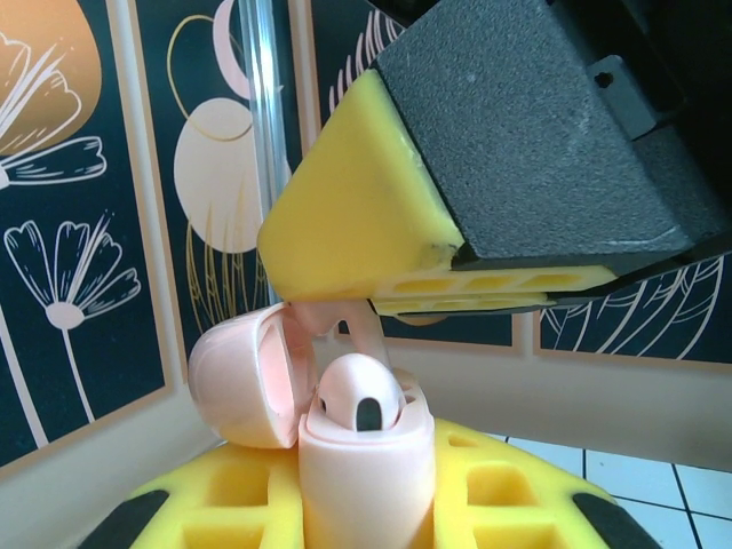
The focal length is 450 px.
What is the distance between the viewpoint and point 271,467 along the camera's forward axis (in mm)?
68

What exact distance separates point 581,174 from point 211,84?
2.460ft

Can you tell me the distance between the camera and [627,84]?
0.074 metres

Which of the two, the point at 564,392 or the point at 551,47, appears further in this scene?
the point at 564,392

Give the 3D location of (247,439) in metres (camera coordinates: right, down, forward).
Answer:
(-0.018, 0.025, 0.069)

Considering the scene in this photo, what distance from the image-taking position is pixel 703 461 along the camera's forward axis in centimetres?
61.3

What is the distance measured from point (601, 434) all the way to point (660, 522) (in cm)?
20.1

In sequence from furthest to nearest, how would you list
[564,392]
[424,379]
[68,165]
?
1. [424,379]
2. [564,392]
3. [68,165]

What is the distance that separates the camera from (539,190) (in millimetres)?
65

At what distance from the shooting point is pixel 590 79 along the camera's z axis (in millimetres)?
68

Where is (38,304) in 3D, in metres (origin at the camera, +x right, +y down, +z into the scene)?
(-0.351, 0.030, 0.483)

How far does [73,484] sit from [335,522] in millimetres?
603

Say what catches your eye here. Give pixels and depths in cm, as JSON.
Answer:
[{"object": "open pink charging case", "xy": [368, 475], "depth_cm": 5.8}]

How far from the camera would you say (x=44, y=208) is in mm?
487

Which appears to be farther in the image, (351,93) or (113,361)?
(113,361)

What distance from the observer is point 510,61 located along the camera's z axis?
68 mm

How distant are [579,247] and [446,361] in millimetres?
712

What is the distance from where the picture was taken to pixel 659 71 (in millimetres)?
76
